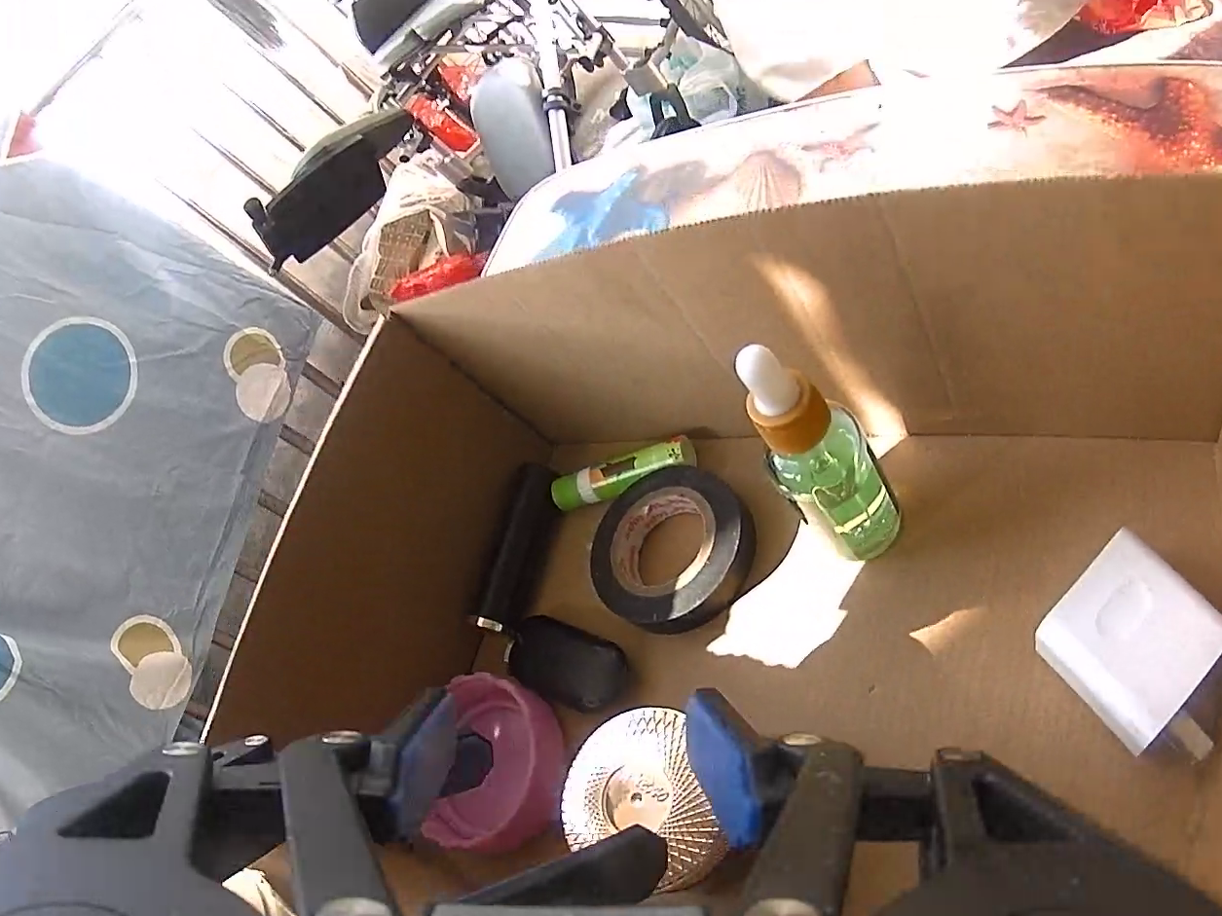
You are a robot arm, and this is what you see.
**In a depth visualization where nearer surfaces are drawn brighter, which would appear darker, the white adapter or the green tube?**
the green tube

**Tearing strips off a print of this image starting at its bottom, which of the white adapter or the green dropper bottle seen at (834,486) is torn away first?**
the white adapter

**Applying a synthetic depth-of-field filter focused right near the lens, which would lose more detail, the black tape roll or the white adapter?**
the black tape roll

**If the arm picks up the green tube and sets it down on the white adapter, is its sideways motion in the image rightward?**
yes

